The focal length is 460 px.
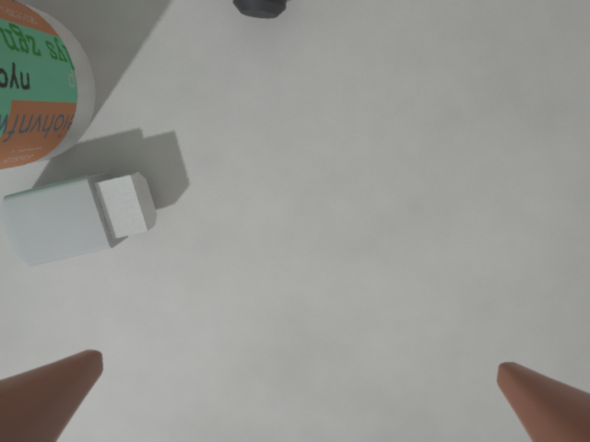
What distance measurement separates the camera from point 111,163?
0.189 m

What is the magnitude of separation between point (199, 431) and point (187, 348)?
1.68 inches

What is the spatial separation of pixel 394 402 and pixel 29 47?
0.652 ft

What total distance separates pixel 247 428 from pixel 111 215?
11.7 cm

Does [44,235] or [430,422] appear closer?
[44,235]

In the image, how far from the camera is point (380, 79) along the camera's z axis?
18.0 centimetres

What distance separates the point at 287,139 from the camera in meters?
0.186

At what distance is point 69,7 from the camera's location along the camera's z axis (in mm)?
176

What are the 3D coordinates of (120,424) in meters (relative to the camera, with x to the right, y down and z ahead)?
(-0.082, 0.096, 0.217)

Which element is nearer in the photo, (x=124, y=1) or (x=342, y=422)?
(x=124, y=1)

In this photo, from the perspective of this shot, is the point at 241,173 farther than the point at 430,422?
No

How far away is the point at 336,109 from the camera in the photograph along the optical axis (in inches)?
7.20

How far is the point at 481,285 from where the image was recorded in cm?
19.8

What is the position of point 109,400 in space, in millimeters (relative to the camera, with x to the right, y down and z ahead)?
(-86, 83, 214)

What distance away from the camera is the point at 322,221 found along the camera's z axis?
193 mm

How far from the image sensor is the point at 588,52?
17.7 cm

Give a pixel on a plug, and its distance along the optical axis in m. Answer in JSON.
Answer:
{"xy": [76, 216], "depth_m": 0.174}

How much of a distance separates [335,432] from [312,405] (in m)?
0.018
